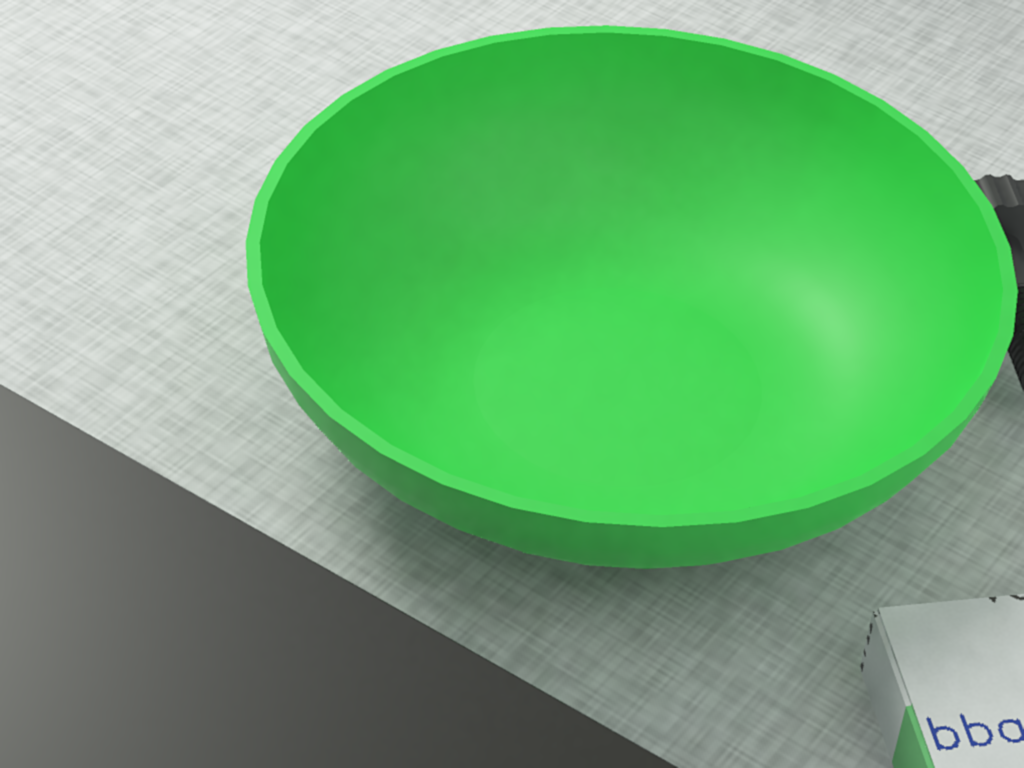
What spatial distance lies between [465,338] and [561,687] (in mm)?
100

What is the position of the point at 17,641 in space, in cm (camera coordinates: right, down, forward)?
(-8.7, 4.5, 39.3)

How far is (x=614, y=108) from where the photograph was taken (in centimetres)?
53.9

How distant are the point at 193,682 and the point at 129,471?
2.11 inches

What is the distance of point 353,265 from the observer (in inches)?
19.97

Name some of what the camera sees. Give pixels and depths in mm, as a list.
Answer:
- bowl [629, 292]: 524 mm

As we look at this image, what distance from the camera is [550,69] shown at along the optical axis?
0.53 m

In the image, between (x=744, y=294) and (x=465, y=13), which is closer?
(x=744, y=294)

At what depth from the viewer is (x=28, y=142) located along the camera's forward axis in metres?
0.56

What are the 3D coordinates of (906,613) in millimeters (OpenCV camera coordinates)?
(77, 45, 436)

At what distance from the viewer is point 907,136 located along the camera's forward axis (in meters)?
0.51

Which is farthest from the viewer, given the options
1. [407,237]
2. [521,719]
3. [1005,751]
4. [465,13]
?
[465,13]

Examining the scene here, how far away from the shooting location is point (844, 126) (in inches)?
20.53

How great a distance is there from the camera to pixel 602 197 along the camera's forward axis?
538 millimetres

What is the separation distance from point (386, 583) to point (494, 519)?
0.05 meters

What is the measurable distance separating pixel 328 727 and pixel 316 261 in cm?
14.5

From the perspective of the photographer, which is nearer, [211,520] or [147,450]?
[211,520]

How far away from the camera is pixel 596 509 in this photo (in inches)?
18.60
